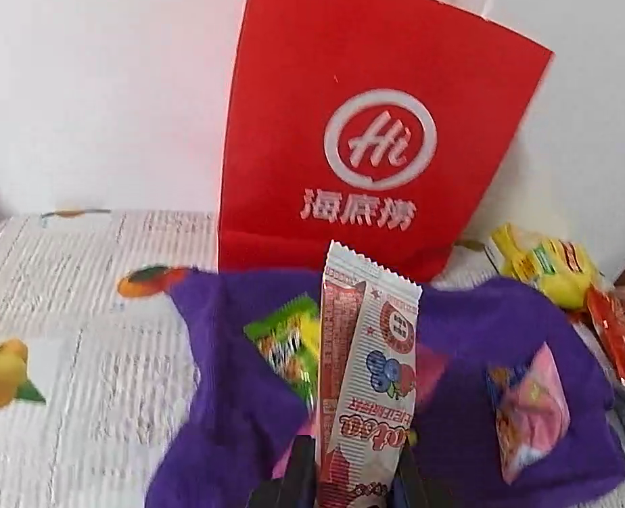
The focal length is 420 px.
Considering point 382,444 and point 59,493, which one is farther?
point 59,493

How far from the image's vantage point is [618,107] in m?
0.405

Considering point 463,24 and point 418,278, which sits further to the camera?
point 418,278

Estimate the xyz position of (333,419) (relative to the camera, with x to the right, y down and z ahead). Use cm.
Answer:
(0.5, 4.1, 9.7)

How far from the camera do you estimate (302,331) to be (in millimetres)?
258

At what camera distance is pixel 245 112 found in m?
0.280

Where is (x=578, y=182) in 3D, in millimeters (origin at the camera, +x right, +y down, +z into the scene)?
(359, -117, 485)

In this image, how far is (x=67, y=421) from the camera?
9.33 inches

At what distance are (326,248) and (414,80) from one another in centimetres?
16.5

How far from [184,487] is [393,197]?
10.39 inches

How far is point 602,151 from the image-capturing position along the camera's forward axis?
0.450 m

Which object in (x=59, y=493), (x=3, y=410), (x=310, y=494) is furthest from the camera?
(x=3, y=410)

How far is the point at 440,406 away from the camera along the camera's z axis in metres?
0.300

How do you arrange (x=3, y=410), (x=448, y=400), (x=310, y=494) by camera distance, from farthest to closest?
(x=448, y=400) > (x=3, y=410) > (x=310, y=494)

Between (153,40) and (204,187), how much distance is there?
6.83 inches

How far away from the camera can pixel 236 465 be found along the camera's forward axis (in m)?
0.207

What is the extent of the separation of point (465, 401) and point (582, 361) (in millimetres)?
132

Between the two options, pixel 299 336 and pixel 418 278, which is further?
pixel 418 278

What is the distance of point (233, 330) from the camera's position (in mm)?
300

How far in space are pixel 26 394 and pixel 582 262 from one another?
623 millimetres

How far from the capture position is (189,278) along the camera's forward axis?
0.338 meters

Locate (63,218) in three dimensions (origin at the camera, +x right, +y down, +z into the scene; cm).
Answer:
(-27.9, -5.3, 40.8)

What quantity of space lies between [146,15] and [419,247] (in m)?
0.338
